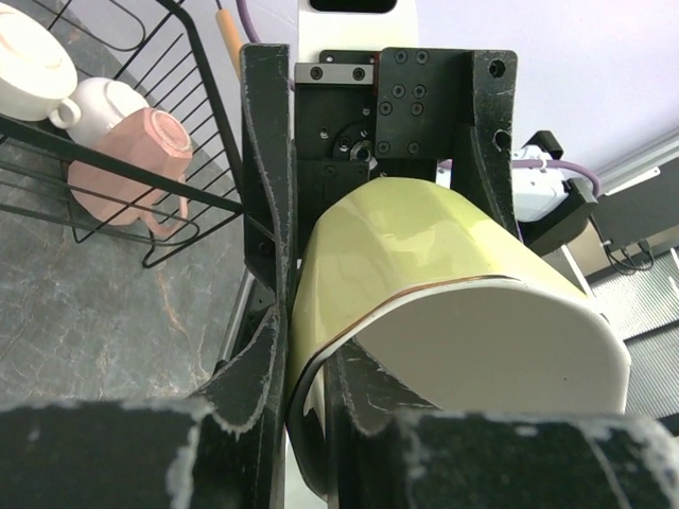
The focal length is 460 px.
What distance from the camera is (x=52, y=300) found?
0.396 meters

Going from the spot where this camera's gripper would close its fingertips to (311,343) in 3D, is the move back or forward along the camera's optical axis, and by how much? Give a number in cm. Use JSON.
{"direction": "back", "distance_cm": 4.2}

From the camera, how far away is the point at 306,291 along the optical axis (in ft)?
0.439

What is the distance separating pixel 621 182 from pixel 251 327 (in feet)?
2.221

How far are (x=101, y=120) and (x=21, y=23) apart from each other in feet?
0.354

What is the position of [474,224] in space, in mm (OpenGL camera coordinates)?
(40, 9, -138)

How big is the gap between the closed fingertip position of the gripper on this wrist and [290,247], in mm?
28

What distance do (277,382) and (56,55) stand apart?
503mm

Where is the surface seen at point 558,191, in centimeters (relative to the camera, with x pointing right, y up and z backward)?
(20.5, 5.9, -44.2)

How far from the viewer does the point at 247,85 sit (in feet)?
0.622

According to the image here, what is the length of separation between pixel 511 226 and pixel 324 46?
122 millimetres

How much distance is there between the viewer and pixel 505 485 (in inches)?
1.21

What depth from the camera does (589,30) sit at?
680 mm

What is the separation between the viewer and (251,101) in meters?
0.188

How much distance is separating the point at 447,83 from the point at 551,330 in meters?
0.132

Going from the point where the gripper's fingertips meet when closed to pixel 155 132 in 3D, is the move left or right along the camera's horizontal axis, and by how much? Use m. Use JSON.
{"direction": "left", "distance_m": 0.162}

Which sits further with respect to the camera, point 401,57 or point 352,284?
point 401,57

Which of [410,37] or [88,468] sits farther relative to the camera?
[410,37]

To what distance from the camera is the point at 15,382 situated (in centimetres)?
33.9

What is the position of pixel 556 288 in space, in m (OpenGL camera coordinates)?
(0.049, -0.008, -0.107)

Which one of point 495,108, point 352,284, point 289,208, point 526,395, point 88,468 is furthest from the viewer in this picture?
point 495,108

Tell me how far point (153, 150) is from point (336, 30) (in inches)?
10.27

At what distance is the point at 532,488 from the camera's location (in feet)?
0.101

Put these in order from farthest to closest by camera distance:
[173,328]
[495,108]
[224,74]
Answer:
[224,74], [173,328], [495,108]

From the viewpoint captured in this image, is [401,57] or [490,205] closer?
[490,205]

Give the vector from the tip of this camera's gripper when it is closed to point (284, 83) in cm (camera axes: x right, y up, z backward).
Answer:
(-1.3, 9.1, -4.1)

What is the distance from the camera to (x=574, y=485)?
31 mm
